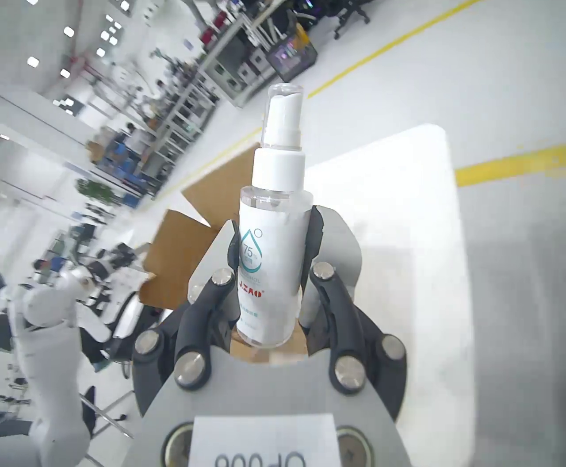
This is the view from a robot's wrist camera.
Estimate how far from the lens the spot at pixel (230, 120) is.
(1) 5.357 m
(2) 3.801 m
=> 2
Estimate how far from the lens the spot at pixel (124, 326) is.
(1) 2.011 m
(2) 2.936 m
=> 1
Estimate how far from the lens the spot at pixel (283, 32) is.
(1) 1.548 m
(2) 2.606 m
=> 2
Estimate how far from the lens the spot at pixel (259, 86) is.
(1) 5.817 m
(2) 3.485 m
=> 2
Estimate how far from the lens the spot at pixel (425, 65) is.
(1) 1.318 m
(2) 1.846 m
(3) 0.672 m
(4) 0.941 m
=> 1
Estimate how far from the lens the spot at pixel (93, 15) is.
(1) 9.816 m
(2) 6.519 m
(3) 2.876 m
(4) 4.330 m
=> 4
